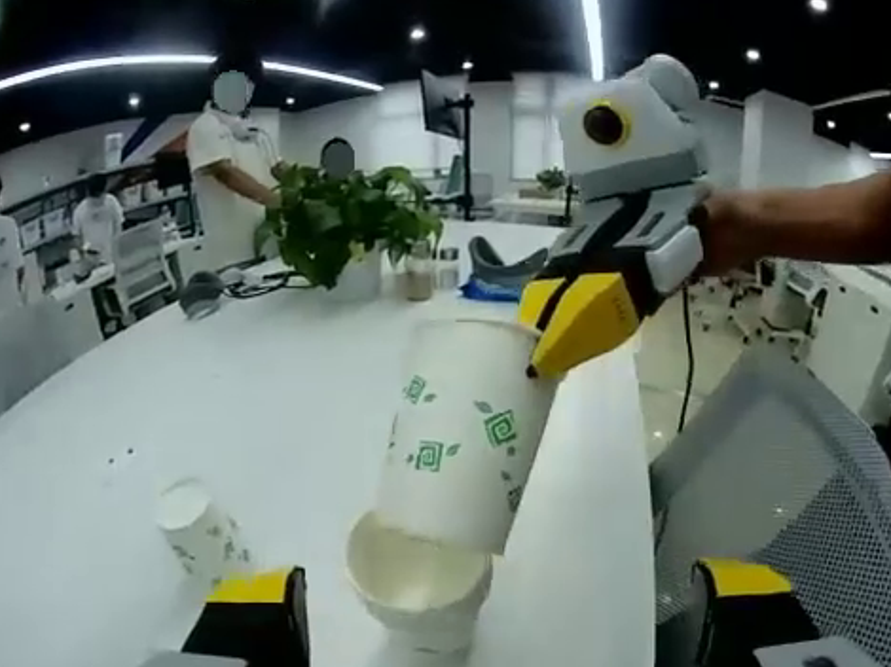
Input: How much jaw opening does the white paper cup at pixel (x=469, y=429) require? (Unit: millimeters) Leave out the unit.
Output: 55
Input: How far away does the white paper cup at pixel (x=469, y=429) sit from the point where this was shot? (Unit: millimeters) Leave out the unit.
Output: 138
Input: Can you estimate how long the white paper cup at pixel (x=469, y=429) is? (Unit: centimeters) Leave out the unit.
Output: 8
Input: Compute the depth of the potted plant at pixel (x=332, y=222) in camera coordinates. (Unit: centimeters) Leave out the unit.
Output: 64
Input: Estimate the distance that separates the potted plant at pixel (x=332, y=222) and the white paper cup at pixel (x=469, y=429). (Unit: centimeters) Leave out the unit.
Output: 65
